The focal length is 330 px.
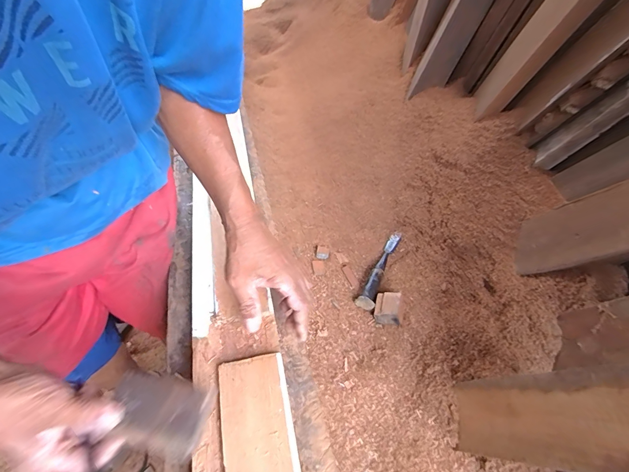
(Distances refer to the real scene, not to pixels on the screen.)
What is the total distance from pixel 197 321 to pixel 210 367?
6.4cm

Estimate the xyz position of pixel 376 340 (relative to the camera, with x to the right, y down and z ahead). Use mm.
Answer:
(134, 224, 716)

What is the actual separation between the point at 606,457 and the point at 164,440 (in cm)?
44.6

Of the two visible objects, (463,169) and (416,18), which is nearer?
(463,169)

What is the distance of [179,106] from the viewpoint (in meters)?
0.385

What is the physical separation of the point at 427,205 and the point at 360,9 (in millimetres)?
884

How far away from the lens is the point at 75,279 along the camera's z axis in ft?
1.578

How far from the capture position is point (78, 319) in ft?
1.877

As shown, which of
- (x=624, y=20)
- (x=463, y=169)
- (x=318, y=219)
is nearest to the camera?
(x=624, y=20)

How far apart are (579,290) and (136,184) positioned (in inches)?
28.07

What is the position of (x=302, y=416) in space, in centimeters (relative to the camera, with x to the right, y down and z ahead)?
(-1.4, 21.4, 39.3)

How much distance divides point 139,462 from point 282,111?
111.3cm

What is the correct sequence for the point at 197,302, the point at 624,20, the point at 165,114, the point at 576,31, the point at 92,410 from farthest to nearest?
the point at 576,31 > the point at 624,20 > the point at 197,302 > the point at 165,114 > the point at 92,410

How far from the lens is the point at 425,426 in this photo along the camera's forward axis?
0.589 m

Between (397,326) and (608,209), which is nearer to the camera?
(608,209)

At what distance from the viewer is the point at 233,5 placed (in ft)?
0.890

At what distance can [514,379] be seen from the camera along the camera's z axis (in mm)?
479

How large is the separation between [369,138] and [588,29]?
0.511 m

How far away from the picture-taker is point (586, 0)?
56.3 cm

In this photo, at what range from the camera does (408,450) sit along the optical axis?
0.587m

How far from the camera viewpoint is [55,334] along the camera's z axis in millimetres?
534

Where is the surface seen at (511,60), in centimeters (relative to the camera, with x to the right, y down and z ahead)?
(43.5, -38.7, 73.4)

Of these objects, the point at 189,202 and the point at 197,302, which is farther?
the point at 189,202
